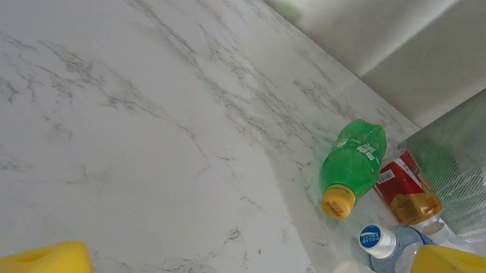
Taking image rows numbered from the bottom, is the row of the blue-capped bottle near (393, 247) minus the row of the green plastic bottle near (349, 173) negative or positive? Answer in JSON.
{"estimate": "negative"}
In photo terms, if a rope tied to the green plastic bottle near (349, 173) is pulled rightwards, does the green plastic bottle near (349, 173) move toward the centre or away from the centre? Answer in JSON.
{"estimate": "away from the centre"}
